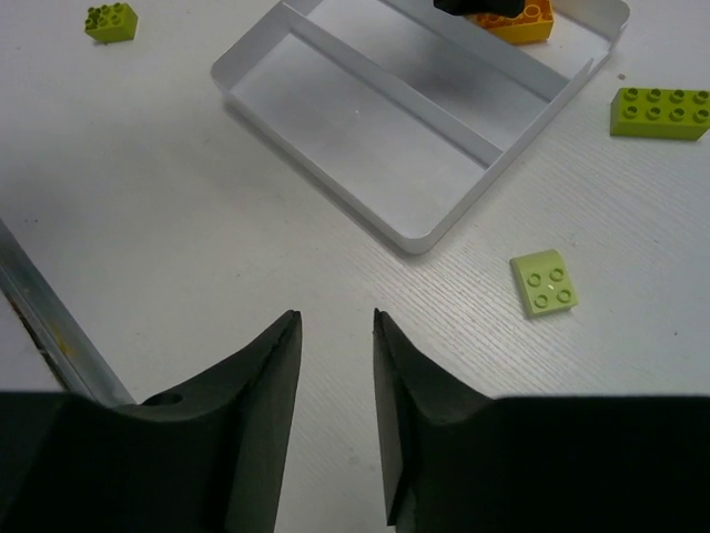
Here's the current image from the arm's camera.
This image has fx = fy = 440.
What horizontal direction, left or right, takes the orange lego at (530, 27) to the green brick at (659, 113) in this picture?
a: left
b: right
b: right
Is the orange lego at (530, 27) down or up from the green brick at (659, 113), going by the image?
a: down
b: up
b: up
